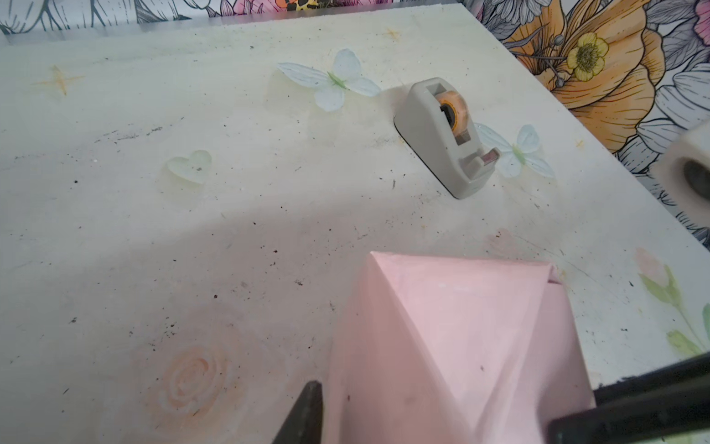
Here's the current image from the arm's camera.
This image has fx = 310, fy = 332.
In camera coordinates, the spot at 62,155 has a depth of 25.0cm.
Of the pair the spot at 85,269 and the spot at 456,421, the one farther out is the spot at 85,269.
Between the spot at 695,19 and the spot at 277,291, the one that comes first in depth is the spot at 277,291.
